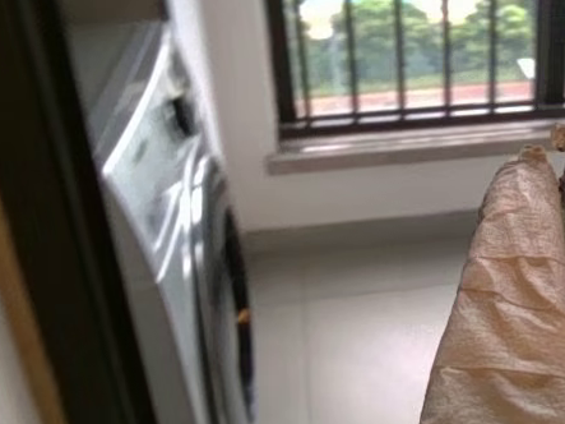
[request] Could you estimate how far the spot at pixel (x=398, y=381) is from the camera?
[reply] roughly 1.83 m
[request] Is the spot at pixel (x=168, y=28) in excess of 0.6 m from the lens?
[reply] yes
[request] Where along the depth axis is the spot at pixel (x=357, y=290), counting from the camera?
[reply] roughly 2.17 m
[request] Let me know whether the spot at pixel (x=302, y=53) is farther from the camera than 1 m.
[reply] yes
